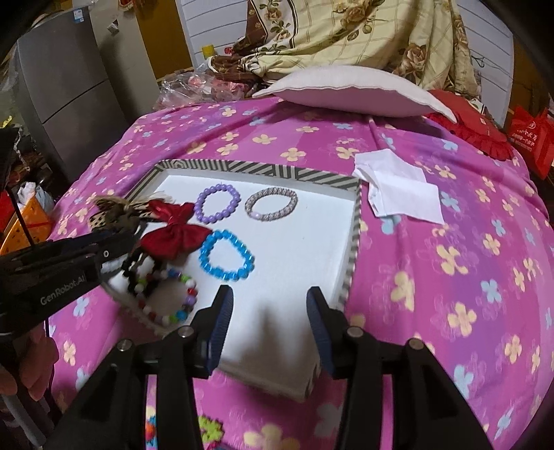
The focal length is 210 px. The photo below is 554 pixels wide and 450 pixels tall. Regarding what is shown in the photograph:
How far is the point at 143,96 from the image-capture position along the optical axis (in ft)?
3.780

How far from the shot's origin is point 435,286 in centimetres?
16.8

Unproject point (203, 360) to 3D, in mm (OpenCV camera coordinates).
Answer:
(-24, 46, 67)

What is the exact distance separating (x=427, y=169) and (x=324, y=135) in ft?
0.674

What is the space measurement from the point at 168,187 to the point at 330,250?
28.2 centimetres

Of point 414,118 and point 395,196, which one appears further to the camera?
point 414,118

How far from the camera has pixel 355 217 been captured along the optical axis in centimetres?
20.5

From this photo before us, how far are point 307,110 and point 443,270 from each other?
1.472ft

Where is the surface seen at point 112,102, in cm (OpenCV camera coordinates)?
(-100.9, -87.4, 88.6)

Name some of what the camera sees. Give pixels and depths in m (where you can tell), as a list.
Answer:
- red bag (533, 138)
- white folded paper (398, 189): 0.232 m
- grey-pink pillow (350, 90): 0.311 m
- red bow (173, 230): 0.233 m
- multicoloured bead bracelet (166, 298)
- silver woven bracelet (272, 204)

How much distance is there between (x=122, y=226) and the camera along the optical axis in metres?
0.238

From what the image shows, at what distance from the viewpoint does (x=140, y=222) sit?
289mm

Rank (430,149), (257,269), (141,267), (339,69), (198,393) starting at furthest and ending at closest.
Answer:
(339,69) → (430,149) → (141,267) → (257,269) → (198,393)

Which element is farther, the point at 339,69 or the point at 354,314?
the point at 339,69

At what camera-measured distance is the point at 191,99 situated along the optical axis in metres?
0.685

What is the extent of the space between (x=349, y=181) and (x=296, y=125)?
0.248m

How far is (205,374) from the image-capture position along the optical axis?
65mm

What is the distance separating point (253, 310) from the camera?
0.616ft
